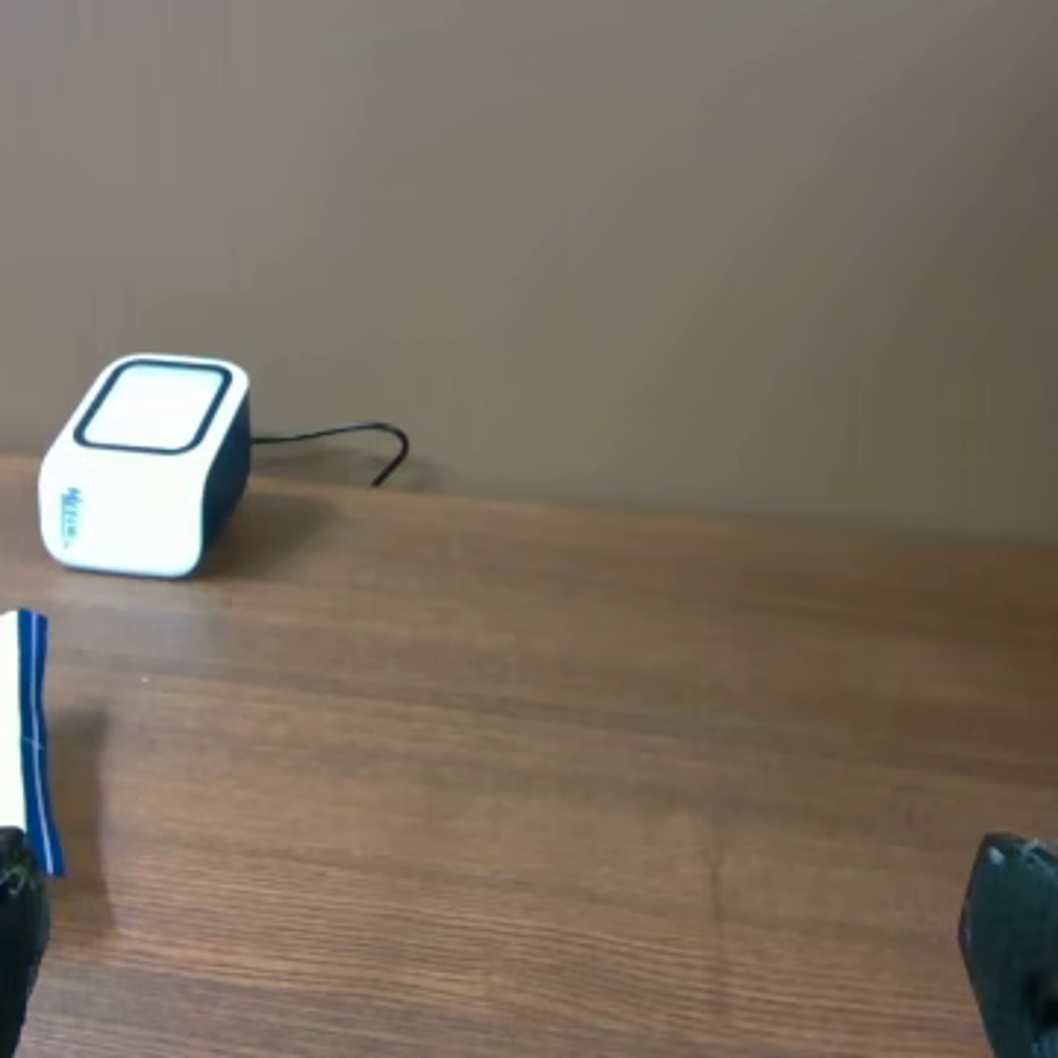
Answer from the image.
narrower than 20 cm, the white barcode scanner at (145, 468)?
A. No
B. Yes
B
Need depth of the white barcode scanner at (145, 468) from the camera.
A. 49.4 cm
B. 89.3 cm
A
